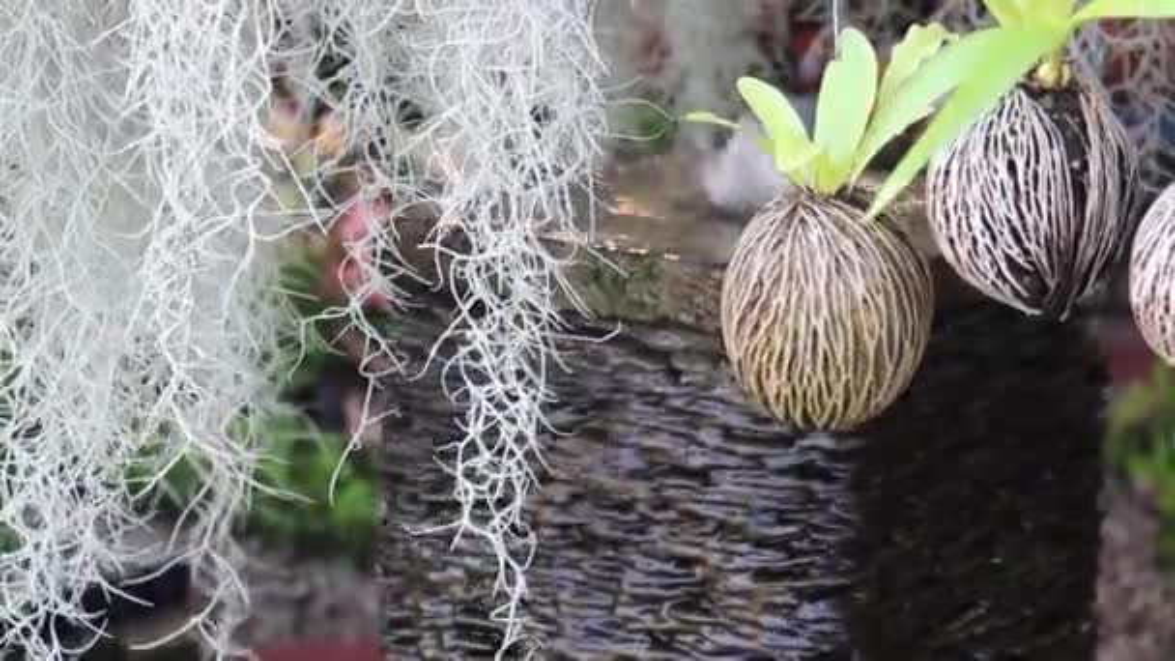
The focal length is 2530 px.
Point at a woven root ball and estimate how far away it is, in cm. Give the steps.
Location: (826, 312)
Edge pixels: (814, 194), (835, 430)
Size in the image = sqrt((835 - 814)**2 + (430 - 194)**2) = 237 px
Actual size ~ 8.2 cm
Distance from the camera = focal length * actual size / size in the image = 2530 * 8.2 / 237 = 87.5 cm
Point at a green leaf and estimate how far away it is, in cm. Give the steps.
Location: (973, 99)
Edge pixels: (868, 215), (1040, 29)
Size in the image = sqrt((1040 - 868)**2 + (215 - 29)**2) = 253 px
Actual size ~ 8.5 cm
Distance from the camera = focal length * actual size / size in the image = 2530 * 8.5 / 253 = 85.0 cm
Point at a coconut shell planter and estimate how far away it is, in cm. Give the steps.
Location: (1036, 198)
Edge pixels: (1000, 300), (1079, 80)
Size in the image = sqrt((1079 - 1000)**2 + (300 - 80)**2) = 234 px
Actual size ~ 8.0 cm
Distance from the camera = focal length * actual size / size in the image = 2530 * 8.0 / 234 = 86.5 cm
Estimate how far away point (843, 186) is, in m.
0.89
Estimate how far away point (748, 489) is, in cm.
101.3
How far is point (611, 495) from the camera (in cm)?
105.1
